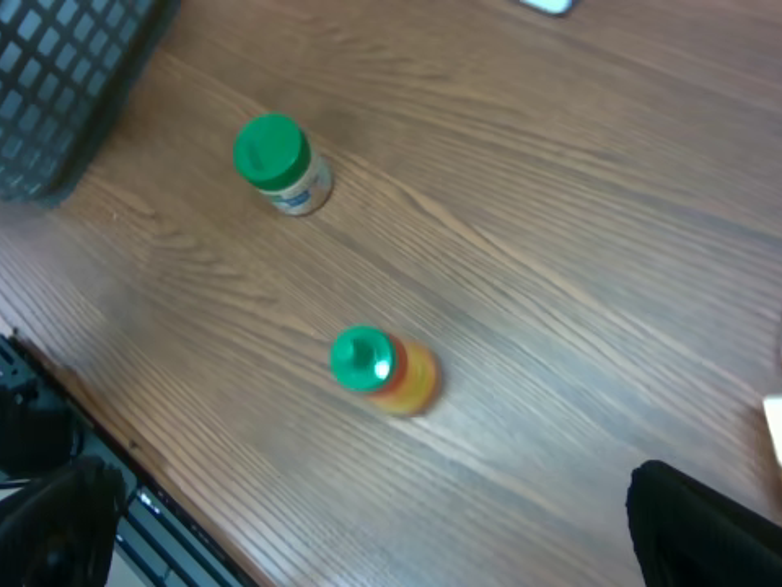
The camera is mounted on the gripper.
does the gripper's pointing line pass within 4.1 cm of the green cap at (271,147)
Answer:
No
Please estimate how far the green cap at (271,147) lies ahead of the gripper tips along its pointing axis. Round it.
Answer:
16 in.
